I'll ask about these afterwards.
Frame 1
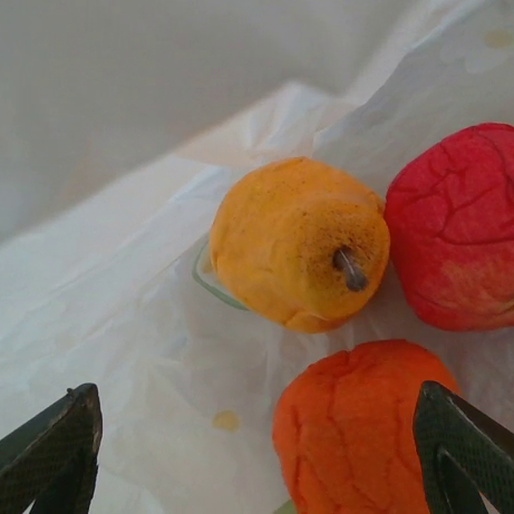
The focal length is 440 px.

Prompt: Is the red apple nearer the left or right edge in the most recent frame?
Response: Right.

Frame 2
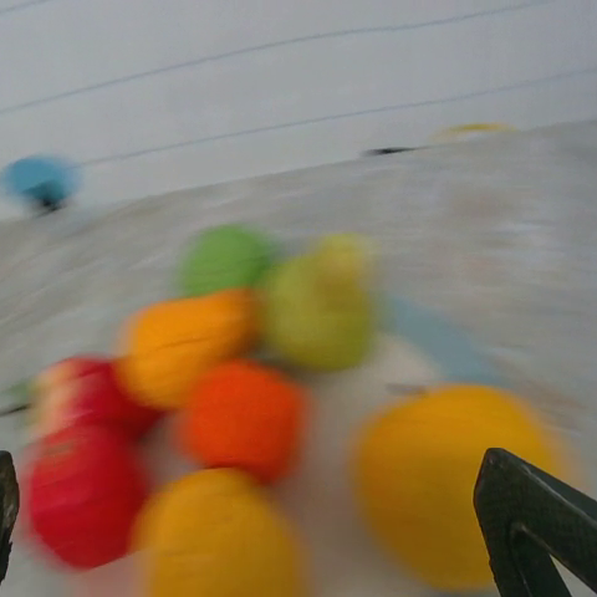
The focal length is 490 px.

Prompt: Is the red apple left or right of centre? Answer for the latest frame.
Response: Left.

